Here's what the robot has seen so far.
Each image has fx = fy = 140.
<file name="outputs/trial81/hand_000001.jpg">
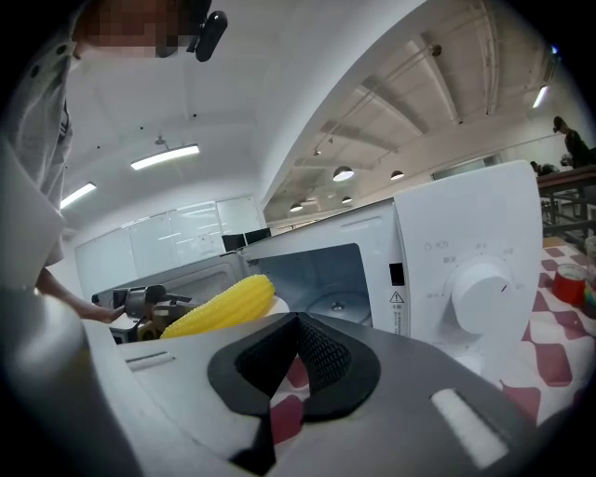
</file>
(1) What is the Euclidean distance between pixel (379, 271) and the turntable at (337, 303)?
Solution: approx. 25.1 cm
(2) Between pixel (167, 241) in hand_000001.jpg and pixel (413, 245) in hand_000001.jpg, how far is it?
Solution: approx. 374.3 cm
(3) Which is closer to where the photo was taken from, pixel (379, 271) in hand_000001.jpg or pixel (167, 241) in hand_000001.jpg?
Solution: pixel (379, 271) in hand_000001.jpg
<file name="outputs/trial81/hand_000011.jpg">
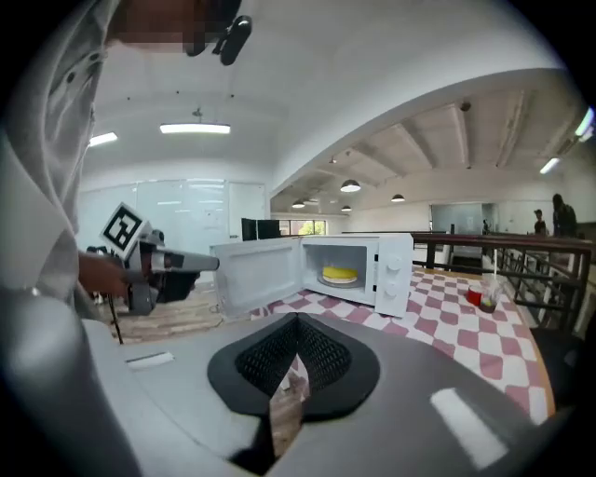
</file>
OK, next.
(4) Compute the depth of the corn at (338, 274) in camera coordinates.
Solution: approx. 58.8 cm
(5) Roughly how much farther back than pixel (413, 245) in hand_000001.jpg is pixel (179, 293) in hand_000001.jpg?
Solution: approx. 15.3 cm
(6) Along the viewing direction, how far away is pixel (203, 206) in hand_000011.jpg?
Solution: approx. 282.7 cm
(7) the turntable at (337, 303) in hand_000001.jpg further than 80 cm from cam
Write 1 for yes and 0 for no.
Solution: 0
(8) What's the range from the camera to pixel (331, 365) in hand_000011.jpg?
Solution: approx. 6.4 cm
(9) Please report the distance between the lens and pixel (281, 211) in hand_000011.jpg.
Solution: approx. 516.4 cm
